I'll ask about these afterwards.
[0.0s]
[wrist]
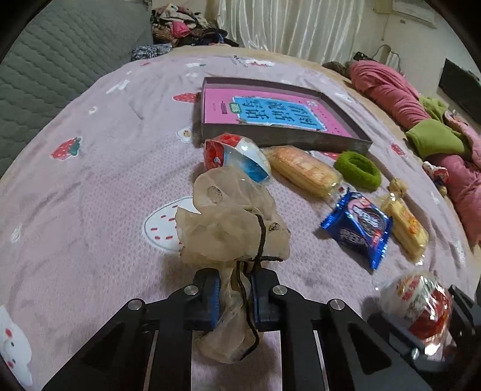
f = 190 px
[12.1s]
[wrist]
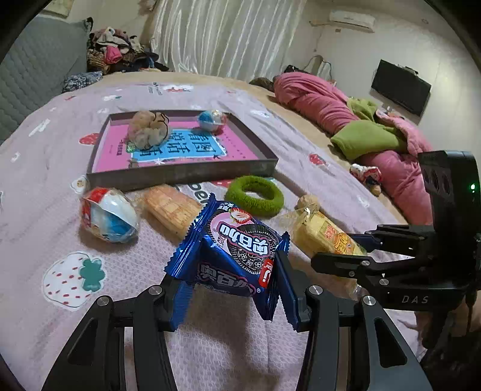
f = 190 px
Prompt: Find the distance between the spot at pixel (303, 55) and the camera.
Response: 2423 mm

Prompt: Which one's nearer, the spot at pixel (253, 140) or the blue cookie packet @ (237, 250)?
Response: the blue cookie packet @ (237, 250)

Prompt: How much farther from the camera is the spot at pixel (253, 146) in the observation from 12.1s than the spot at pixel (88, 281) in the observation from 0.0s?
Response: 260 mm

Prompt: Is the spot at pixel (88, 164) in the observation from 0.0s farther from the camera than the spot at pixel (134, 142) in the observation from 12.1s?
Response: nope

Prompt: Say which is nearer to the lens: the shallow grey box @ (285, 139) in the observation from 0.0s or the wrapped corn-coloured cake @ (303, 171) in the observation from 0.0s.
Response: the wrapped corn-coloured cake

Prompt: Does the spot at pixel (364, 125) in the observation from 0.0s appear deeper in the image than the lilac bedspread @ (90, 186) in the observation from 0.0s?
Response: yep

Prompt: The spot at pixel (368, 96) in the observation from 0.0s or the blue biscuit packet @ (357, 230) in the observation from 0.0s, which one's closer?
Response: the blue biscuit packet @ (357, 230) in the observation from 0.0s

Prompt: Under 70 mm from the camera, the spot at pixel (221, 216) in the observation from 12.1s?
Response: nope

